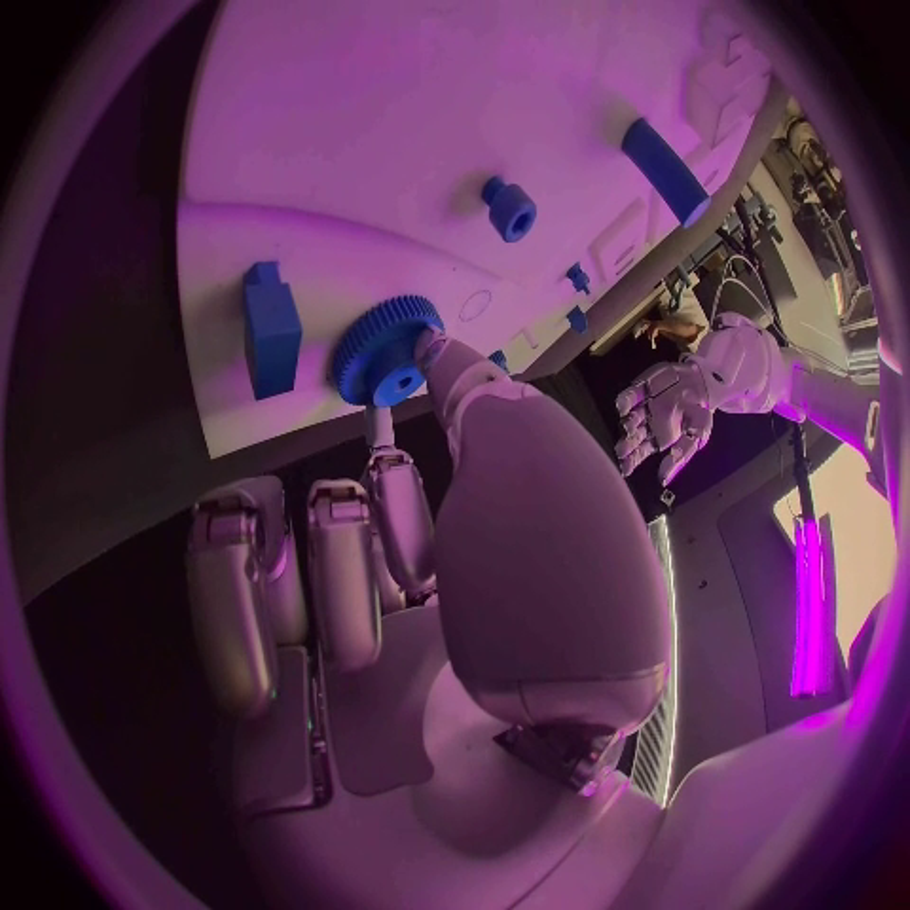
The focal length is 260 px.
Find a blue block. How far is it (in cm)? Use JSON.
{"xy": [270, 325], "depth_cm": 4.9}
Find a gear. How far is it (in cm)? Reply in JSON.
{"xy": [385, 351], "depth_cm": 11.1}
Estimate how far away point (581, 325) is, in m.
0.261
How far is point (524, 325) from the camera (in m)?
0.218
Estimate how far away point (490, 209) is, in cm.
6.4
